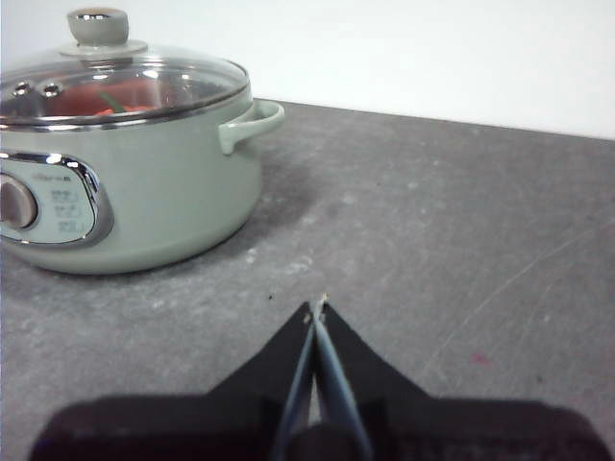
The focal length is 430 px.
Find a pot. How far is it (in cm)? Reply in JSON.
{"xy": [145, 192], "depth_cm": 31.5}
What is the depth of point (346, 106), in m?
0.795
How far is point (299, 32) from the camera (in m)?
0.753
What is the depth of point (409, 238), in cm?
42.1
